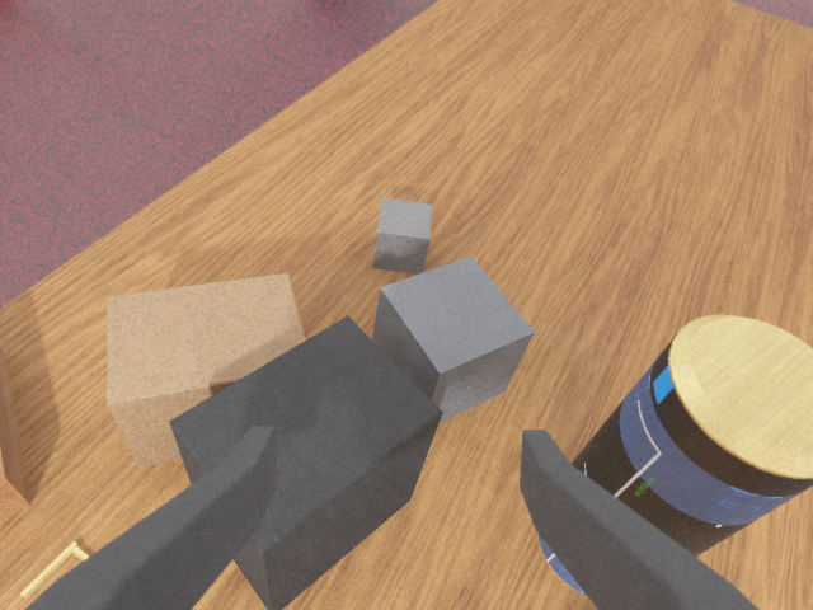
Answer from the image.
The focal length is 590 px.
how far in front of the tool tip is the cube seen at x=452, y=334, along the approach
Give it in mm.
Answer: Around 108 millimetres forward.
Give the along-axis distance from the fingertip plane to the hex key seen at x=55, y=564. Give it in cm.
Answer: Approx. 5.6 centimetres.
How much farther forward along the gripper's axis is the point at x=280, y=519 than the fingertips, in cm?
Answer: Roughly 1.0 centimetres ahead of the tips.
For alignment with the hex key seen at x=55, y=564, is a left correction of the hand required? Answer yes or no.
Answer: yes
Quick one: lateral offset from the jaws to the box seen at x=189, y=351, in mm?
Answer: Probably 83 millimetres left.
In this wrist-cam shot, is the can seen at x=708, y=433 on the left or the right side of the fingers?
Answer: Easy: right.
